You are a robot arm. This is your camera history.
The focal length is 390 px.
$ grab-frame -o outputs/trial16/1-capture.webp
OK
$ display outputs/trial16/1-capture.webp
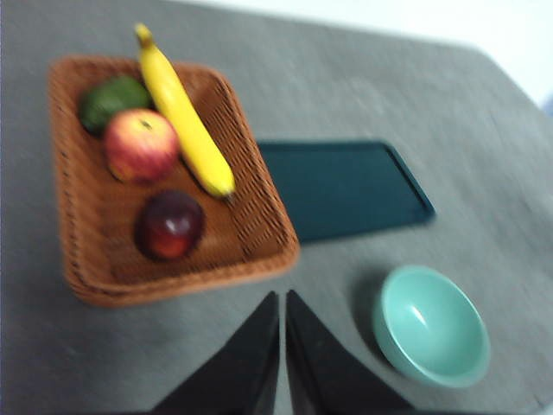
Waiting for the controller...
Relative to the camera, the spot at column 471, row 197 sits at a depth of 25.4 inches.
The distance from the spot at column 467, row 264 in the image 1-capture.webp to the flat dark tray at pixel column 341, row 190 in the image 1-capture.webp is 8.0 inches.
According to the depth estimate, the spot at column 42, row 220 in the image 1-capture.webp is 14.4 inches from the camera.
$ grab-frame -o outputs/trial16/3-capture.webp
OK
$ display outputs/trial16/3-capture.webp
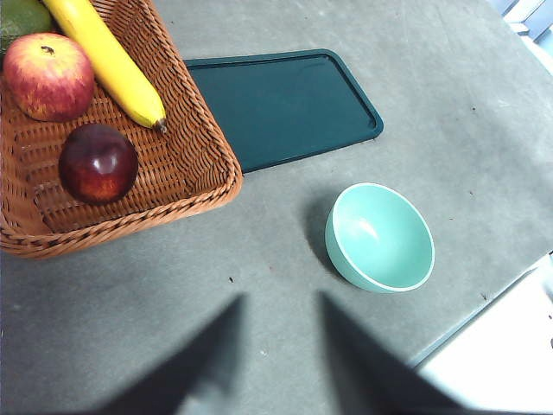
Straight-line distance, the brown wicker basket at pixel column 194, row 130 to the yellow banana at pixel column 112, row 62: 4.0 inches.
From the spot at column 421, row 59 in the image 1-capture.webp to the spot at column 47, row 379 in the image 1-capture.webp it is 36.0 inches.
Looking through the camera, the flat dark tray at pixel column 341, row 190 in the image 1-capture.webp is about 21.1 inches away.
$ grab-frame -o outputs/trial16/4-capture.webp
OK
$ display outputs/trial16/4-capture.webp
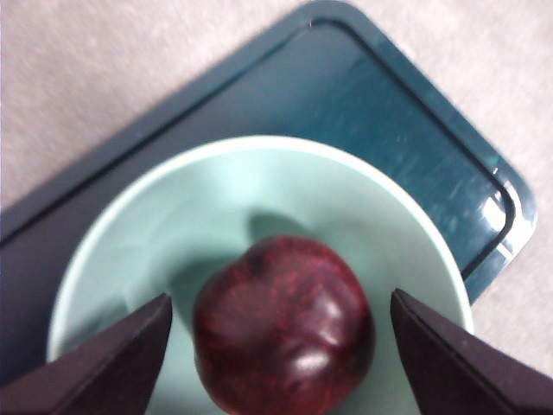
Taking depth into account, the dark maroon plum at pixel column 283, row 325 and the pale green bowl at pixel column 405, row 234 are 2.0 inches apart.
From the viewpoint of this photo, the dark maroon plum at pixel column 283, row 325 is 4.4 inches away.
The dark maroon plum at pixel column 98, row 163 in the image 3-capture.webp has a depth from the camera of 12.0 inches.
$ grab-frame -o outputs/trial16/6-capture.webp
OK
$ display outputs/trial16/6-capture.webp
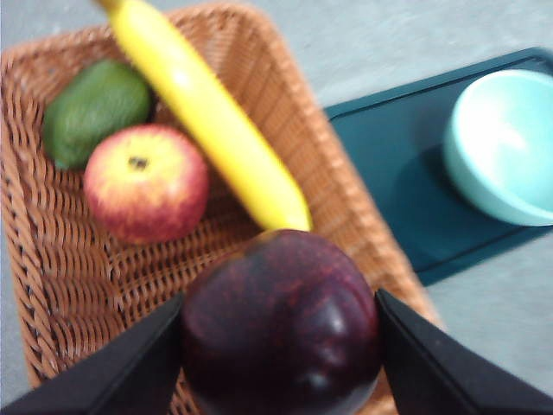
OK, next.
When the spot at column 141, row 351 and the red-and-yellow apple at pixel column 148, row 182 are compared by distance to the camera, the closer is the spot at column 141, row 351.
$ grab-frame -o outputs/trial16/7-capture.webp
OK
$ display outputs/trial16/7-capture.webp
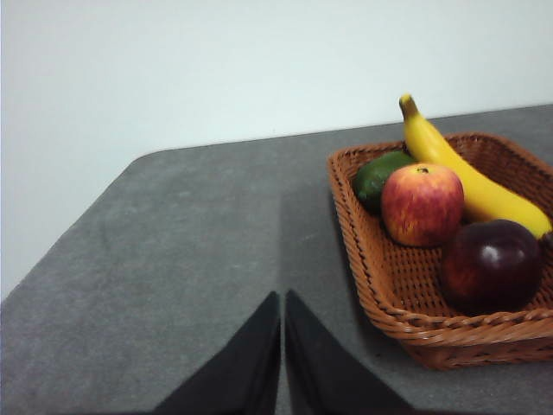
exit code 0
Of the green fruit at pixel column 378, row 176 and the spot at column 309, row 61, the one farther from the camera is the spot at column 309, row 61.
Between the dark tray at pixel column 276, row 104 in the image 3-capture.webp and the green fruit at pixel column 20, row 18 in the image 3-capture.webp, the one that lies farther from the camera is the dark tray.
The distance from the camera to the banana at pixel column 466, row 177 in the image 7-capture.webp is 14.7 inches.
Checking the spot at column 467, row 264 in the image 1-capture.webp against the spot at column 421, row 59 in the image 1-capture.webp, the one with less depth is the spot at column 467, row 264 in the image 1-capture.webp.
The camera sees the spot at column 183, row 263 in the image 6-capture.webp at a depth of 10.4 inches.
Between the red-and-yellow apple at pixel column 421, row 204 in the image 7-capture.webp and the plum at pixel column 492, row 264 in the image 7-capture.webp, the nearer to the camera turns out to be the plum.
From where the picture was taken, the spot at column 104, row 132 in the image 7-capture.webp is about 28.3 inches away.
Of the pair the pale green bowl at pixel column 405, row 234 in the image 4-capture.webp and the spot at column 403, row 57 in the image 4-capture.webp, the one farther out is the spot at column 403, row 57 in the image 4-capture.webp.
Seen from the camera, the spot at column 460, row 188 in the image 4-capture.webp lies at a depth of 7.7 inches.
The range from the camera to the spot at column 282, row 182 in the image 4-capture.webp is 5.7 inches.
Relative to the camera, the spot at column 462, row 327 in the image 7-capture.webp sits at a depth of 8.2 inches.
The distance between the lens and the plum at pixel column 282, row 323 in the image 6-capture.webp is 3.6 inches.
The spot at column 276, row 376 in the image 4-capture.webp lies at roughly 4.3 inches from the camera.
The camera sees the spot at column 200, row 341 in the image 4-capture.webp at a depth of 4.8 inches.
